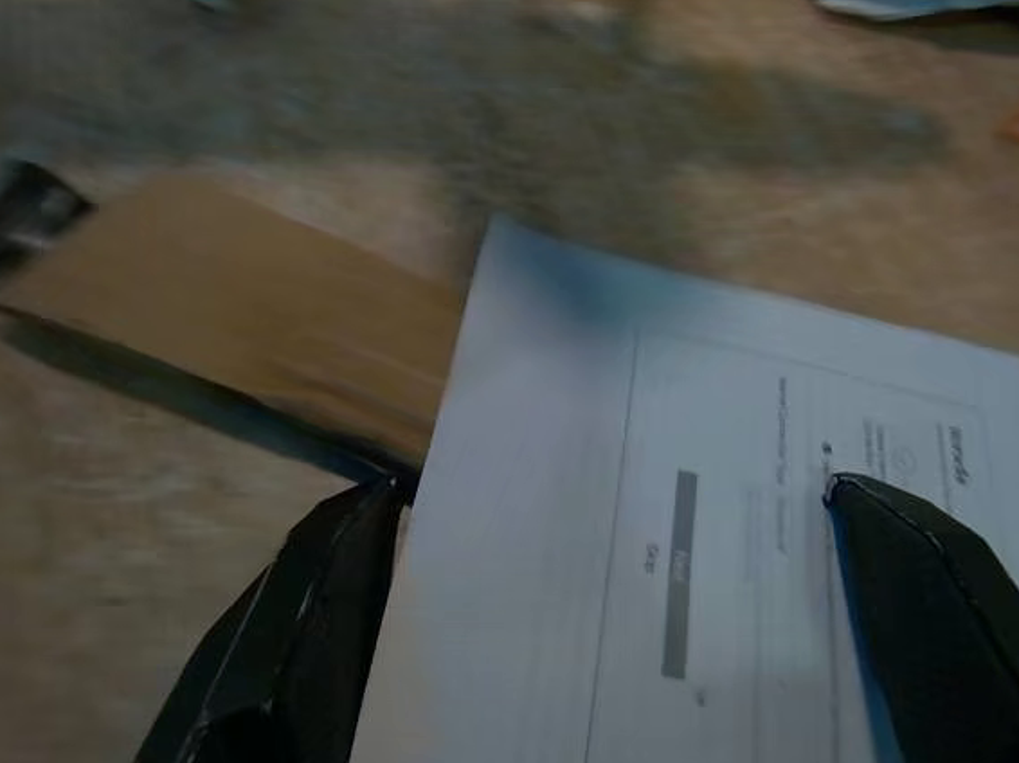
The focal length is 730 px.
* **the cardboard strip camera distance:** 11.4cm
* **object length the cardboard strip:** 6.6cm
